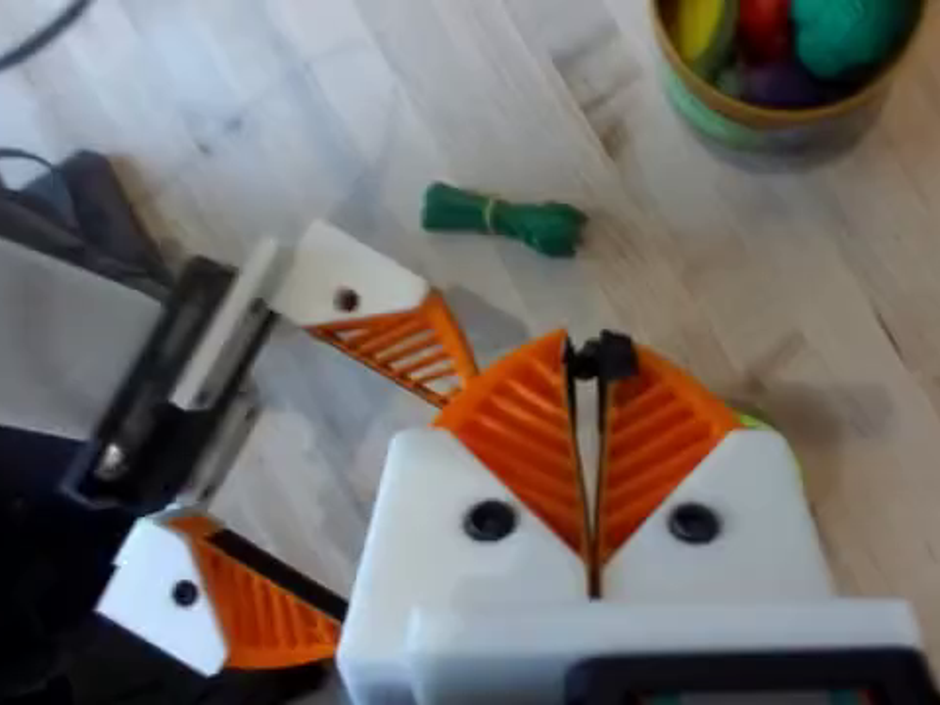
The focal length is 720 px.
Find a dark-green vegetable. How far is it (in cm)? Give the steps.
Location: (504, 216)
Opposite edges: (422, 206), (581, 234)
Span in the image = sqrt((581 - 422)^2 + (234 - 206)^2) = 161 px
Real span ≈ 10.0 cm
Depth = focal length * real span / span in the image = 720 * 10.0 / 161 = 44.7 cm
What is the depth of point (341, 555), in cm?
45.5
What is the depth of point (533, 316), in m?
0.461
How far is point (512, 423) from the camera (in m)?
0.157
